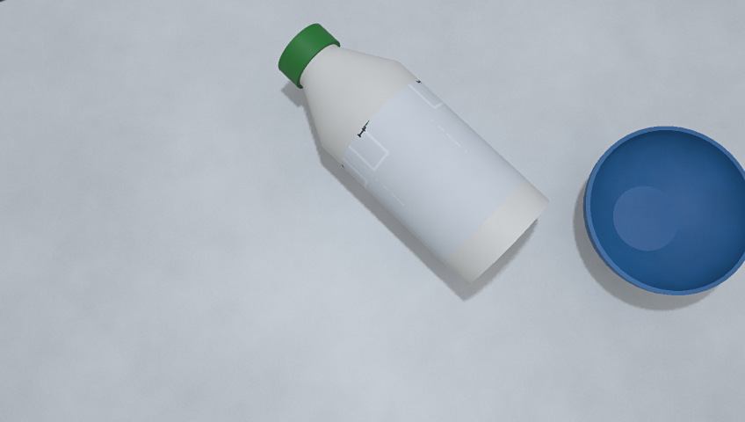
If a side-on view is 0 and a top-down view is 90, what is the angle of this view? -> approximately 81 deg
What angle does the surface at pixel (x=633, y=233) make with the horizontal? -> approximately 0 deg
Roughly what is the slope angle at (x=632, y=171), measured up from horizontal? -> approximately 38 deg
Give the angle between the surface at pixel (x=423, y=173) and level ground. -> approximately 20 deg
